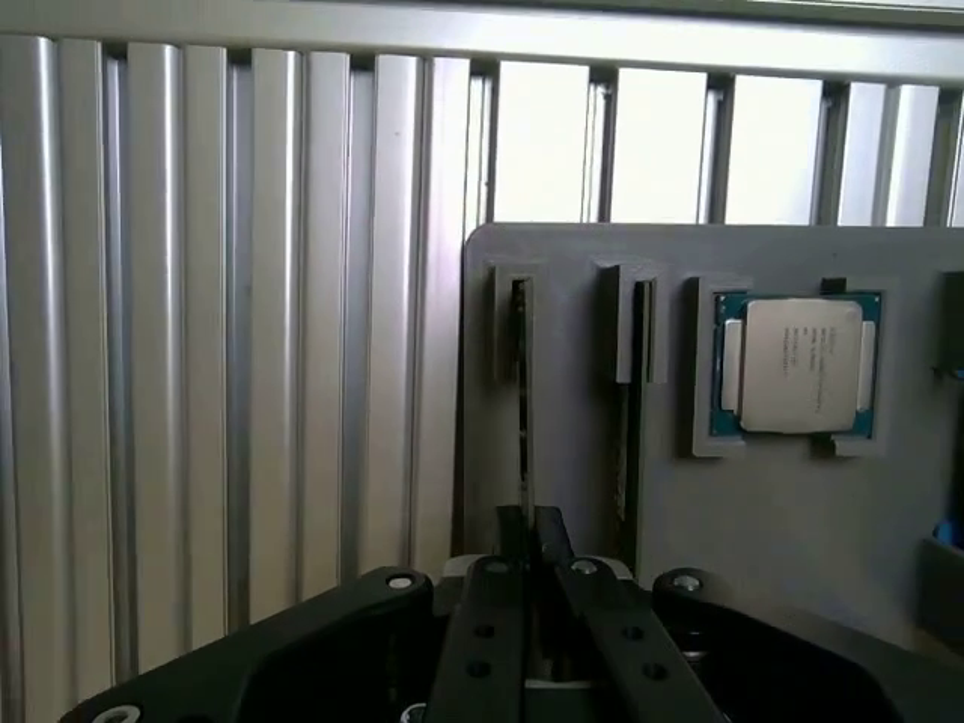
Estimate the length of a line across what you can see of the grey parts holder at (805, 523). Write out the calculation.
Real size ≈ 17.0 cm
Opposite edges: (462, 423), (952, 437)
Apparent size = sqrt((952 - 462)^2 + (437 - 423)^2) = 490 px
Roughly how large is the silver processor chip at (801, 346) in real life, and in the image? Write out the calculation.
Real size ≈ 4.2 cm
Opposite edges: (796, 432), (804, 299)
Apparent size = sqrt((804 - 796)^2 + (432 - 299)^2) = 133 px
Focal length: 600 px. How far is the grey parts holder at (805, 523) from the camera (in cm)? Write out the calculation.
Distance = focal length * real size / apparent size = 600 * 17.0 / 490 = 20.8 cm
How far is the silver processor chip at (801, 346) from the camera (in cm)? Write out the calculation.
Distance = focal length * real size / apparent size = 600 * 4.2 / 133 = 18.9 cm
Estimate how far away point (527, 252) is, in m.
0.20
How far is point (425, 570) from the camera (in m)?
0.21
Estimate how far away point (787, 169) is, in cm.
20.1
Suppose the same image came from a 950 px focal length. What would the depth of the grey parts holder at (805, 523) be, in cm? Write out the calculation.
Distance = focal length * real size / apparent size = 950 * 17.0 / 490 = 33.0 cm
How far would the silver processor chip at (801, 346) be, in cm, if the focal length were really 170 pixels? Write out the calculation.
Distance = focal length * real size / apparent size = 170 * 4.2 / 133 = 5.4 cm
